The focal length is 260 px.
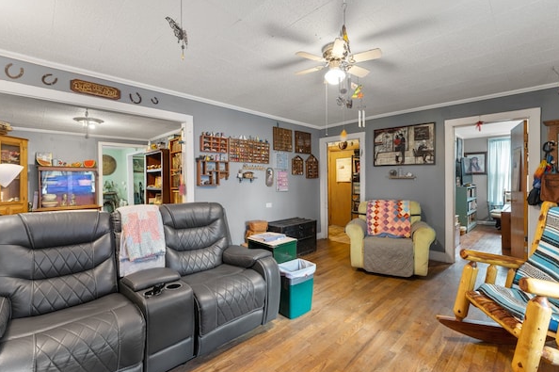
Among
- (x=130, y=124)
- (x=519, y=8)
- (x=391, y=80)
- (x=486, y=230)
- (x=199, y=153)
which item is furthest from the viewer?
(x=486, y=230)

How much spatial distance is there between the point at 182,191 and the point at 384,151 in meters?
3.43

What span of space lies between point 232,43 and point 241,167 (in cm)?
221

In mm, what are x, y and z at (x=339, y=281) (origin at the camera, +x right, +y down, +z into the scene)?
(763, 1215, 3245)

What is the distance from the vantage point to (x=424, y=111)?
163 inches

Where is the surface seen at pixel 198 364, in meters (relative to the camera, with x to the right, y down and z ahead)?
(-0.57, 1.25, 1.78)

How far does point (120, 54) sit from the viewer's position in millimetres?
2400

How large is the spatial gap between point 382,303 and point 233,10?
9.56ft

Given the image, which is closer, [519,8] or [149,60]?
[519,8]

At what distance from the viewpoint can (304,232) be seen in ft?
14.8

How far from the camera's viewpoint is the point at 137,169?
7181mm

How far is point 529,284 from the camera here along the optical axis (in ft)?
4.55

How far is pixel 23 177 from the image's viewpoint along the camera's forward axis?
3.67m

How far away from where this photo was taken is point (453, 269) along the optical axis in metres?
3.58

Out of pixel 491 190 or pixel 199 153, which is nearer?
pixel 199 153

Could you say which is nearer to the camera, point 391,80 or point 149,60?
point 149,60

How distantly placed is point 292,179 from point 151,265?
10.9 ft

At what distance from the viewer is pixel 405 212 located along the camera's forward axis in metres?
3.64

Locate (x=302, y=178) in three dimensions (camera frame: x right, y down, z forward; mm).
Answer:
(475, -148, 5271)

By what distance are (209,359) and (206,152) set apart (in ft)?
8.69

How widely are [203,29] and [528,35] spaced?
8.50 ft

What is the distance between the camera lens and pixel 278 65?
2.62 metres

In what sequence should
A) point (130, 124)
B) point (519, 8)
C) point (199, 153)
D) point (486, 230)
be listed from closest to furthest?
point (519, 8) < point (199, 153) < point (130, 124) < point (486, 230)
